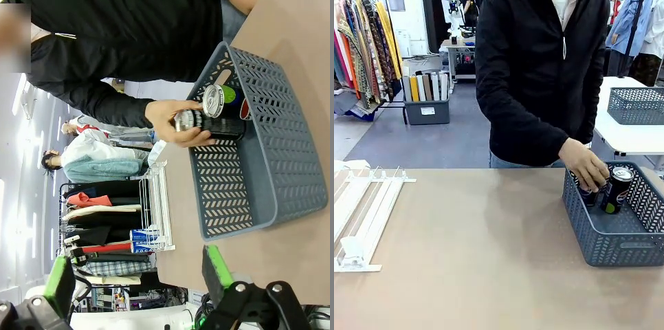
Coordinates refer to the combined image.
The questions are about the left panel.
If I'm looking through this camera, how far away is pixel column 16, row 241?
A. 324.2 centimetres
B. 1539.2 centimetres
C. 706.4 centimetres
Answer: A
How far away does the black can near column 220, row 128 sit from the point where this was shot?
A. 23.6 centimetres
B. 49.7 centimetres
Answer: B
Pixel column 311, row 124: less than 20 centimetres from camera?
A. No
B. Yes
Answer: A
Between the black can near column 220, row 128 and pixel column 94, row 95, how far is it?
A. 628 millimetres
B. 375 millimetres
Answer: B
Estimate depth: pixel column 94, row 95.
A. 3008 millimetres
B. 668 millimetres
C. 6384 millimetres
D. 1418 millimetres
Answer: B
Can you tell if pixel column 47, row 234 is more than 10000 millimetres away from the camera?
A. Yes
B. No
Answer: B
